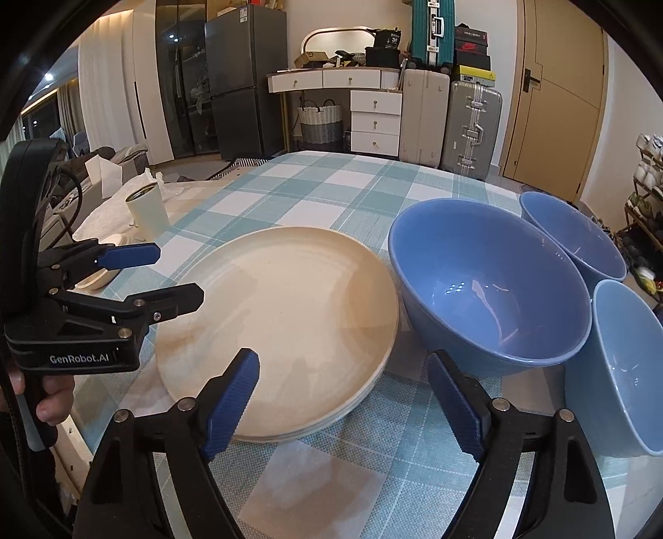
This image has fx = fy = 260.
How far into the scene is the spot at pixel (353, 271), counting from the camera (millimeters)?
The spot at pixel (353, 271) sits 233 mm from the camera.
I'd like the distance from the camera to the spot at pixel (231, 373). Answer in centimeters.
Measured from the camera, the spot at pixel (231, 373) is 8.5 cm away.
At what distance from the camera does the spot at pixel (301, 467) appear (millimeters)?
The range from the camera to the spot at pixel (301, 467) is 144 mm.
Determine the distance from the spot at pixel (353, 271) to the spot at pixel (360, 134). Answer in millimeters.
Measured in 3D, the distance from the spot at pixel (353, 271) to the spot at pixel (360, 134) is 1878 mm.
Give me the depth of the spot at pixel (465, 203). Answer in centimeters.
In camera coordinates, the spot at pixel (465, 203) has a depth of 22.3 cm.
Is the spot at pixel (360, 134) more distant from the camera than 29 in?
yes
